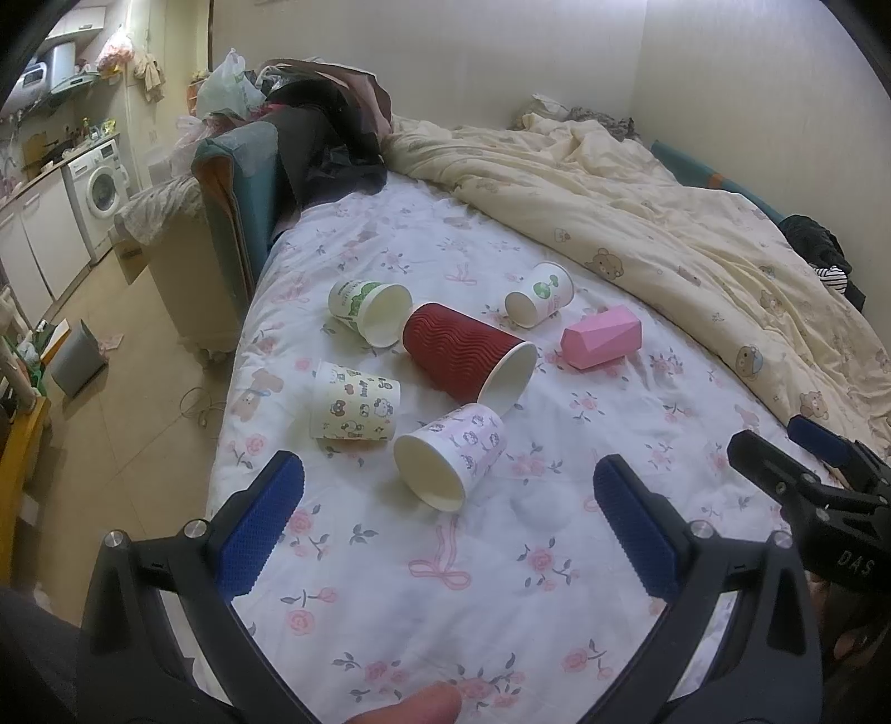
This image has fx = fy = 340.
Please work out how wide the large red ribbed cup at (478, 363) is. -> The large red ribbed cup at (478, 363): about 74 mm.
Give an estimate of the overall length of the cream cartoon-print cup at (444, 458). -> It measures roughly 88 mm.
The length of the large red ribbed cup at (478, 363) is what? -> Roughly 135 mm.
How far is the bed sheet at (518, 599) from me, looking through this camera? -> 210 mm from the camera.
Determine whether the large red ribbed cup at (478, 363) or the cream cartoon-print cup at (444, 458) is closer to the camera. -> Looks like the cream cartoon-print cup.
